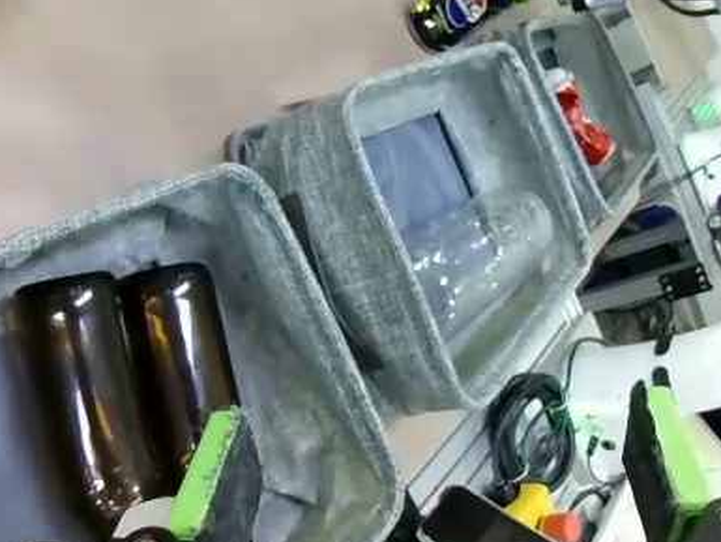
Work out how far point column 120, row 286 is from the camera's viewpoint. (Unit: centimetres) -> 33.3 cm
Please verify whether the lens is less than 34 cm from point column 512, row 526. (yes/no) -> No
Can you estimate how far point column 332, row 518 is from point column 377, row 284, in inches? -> 5.7 in
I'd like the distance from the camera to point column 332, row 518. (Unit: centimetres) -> 39.5 cm
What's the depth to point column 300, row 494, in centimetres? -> 40.4 cm
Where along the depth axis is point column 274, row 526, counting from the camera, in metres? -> 0.394 m
